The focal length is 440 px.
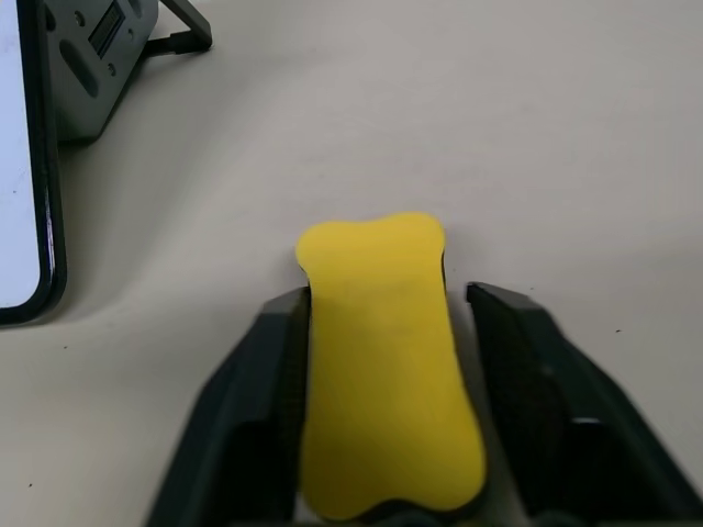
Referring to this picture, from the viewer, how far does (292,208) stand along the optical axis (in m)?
0.134

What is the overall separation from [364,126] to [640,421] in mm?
122

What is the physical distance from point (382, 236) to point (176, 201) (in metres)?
0.074

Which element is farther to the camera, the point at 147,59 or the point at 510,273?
the point at 147,59

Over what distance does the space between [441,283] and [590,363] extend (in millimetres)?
37

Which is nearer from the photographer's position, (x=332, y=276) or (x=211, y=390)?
(x=211, y=390)

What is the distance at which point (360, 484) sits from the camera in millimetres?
76

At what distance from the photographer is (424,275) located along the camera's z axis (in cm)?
10.2

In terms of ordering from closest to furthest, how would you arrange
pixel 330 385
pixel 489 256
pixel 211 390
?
pixel 211 390, pixel 330 385, pixel 489 256

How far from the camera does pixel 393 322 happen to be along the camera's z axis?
0.095 m

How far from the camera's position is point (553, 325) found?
76mm

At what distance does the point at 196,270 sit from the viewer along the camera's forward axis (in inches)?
4.89

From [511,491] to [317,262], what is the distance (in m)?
0.064

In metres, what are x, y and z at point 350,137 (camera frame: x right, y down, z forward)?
(0.002, -0.044, 0.152)

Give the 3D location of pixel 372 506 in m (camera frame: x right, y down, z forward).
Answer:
(0.005, 0.042, 0.073)

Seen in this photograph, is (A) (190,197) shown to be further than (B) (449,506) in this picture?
Yes

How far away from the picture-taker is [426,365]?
0.089 m

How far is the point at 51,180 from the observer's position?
0.386 feet

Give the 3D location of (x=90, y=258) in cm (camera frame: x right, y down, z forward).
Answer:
(-7.9, -0.1, 13.3)

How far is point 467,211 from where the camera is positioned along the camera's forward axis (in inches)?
5.00

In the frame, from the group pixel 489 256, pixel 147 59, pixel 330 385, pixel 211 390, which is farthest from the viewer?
pixel 147 59

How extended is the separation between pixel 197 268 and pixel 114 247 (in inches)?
1.23
